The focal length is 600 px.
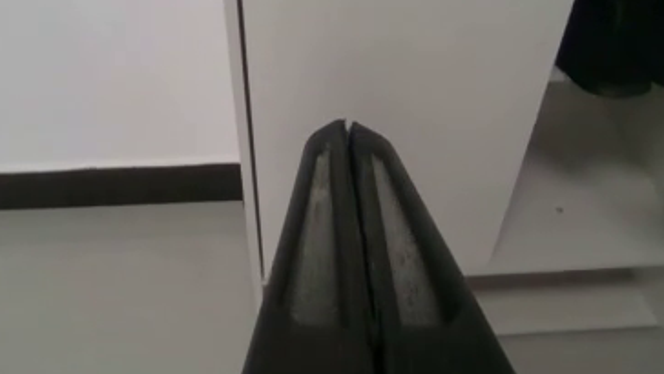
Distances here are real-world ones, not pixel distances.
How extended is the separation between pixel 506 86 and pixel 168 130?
16.10 inches

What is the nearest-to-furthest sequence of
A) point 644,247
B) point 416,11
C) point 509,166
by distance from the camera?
point 416,11 < point 509,166 < point 644,247

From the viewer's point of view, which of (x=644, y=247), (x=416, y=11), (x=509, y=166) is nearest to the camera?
(x=416, y=11)

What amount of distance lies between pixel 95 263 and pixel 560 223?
529 millimetres

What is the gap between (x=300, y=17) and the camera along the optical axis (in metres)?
0.37

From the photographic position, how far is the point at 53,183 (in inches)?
27.75

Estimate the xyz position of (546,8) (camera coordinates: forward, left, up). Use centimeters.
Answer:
(39.0, -14.0, 11.7)

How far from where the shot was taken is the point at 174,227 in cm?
73.0

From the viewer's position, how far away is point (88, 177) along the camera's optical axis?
707 mm

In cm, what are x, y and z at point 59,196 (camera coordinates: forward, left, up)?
(71.5, 33.8, -1.2)

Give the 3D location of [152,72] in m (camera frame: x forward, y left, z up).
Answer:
(0.639, 0.198, 0.127)

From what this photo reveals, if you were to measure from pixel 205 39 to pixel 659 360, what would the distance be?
608 mm

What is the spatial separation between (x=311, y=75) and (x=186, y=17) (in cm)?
26.2

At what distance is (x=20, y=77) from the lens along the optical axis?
0.63m

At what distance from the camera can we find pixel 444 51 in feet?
1.33

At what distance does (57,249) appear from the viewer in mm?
703

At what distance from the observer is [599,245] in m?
0.62

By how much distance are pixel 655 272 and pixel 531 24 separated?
42.2 cm

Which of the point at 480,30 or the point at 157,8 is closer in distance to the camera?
the point at 480,30

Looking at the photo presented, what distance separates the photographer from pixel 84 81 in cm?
63.8

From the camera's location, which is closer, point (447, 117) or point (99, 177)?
point (447, 117)

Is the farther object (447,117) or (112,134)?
(112,134)

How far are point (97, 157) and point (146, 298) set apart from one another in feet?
0.59
